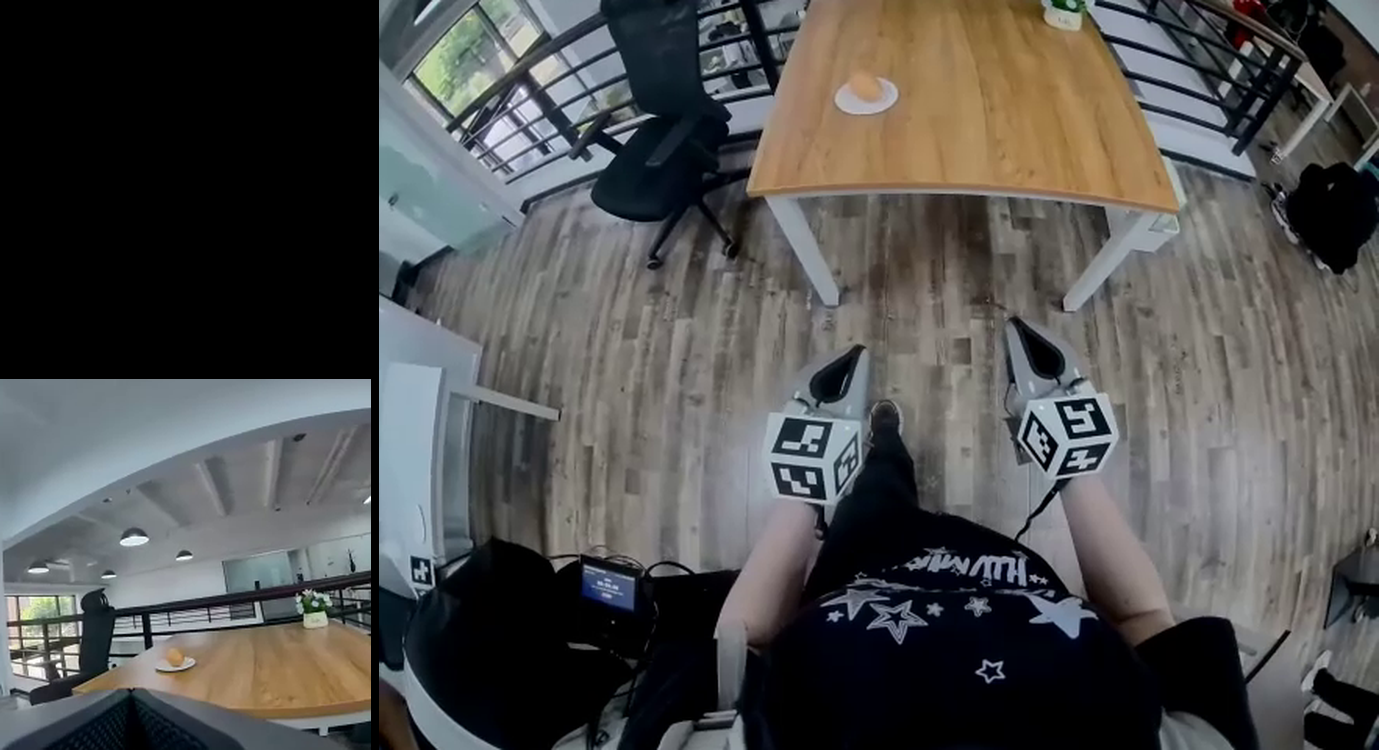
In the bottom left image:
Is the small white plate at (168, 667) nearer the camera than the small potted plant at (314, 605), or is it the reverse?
The small white plate
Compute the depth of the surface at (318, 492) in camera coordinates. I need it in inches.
~203.9 in
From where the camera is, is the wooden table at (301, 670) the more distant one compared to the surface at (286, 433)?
No
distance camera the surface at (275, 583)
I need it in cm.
~624.8 cm
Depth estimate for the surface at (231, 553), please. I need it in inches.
~253.5 in
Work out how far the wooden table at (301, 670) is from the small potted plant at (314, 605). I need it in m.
~0.560 m
